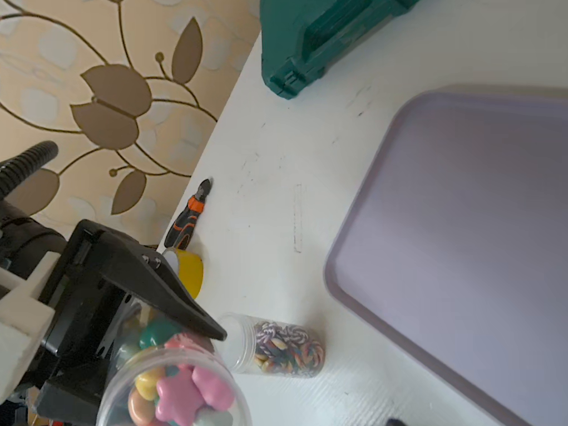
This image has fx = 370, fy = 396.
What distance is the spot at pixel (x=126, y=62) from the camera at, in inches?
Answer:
25.8
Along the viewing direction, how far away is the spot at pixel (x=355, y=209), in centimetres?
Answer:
45.0
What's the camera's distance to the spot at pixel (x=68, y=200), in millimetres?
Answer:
698
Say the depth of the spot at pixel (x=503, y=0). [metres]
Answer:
0.408
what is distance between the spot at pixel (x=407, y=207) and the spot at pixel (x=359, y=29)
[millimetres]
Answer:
220
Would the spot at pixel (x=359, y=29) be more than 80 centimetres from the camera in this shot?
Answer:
nope
